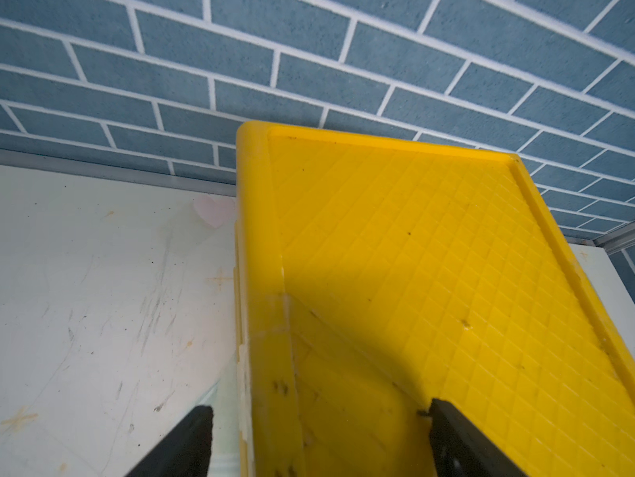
[request] Need depth of the spot at pixel column 145, row 414 from the camera.
[A] 5.5 inches
[B] 3.2 inches
[C] 16.3 inches
[D] 9.5 inches
[reply] D
[request] Need depth of the spot at pixel column 138, row 84 from the camera.
[A] 23.6 inches
[B] 11.3 inches
[reply] B
[request] Need depth of the spot at pixel column 557, row 74 from the camera.
[A] 11.4 inches
[B] 17.8 inches
[reply] A
[request] Need depth of the spot at pixel column 298, row 50 from the camera.
[A] 17.9 inches
[B] 10.4 inches
[reply] B
[request] Need depth of the spot at pixel column 403, row 388 from the camera.
[A] 2.1 inches
[B] 3.4 inches
[reply] B
